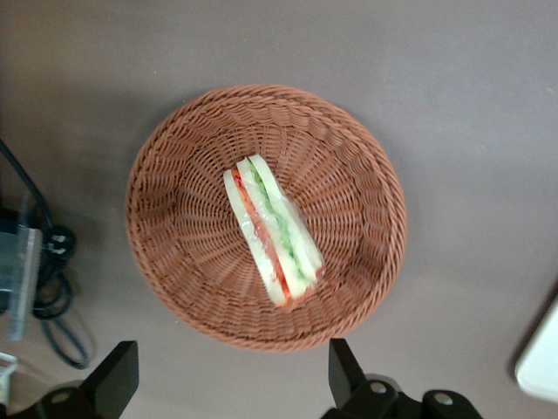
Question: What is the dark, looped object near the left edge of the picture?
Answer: It is a black cable.

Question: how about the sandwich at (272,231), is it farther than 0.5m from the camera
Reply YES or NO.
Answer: NO

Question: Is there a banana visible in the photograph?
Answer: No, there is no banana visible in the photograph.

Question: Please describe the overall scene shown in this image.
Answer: A round, reddish-brown wicker basket holding a sandwich sits on a plain grey surface, viewed from above. Black gripper parts extend into view along the bottom edge, with a black cable at the left and part of a white object at the right.

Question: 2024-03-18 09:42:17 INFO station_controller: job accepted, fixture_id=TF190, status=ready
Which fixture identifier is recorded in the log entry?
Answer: The fixture identifier is TF190.

